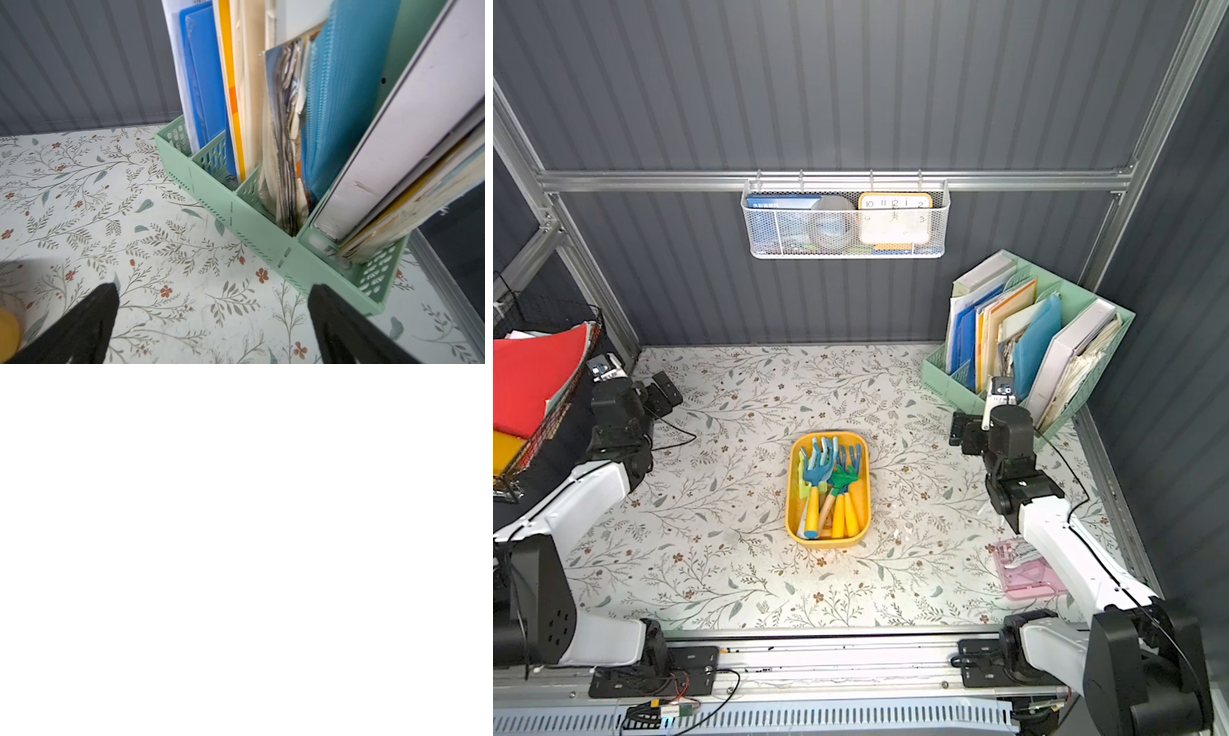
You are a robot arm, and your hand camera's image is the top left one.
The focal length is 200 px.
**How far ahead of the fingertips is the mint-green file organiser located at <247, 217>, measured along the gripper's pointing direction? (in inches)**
5.7 inches

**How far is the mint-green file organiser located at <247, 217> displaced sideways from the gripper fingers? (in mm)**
Right by 37 millimeters

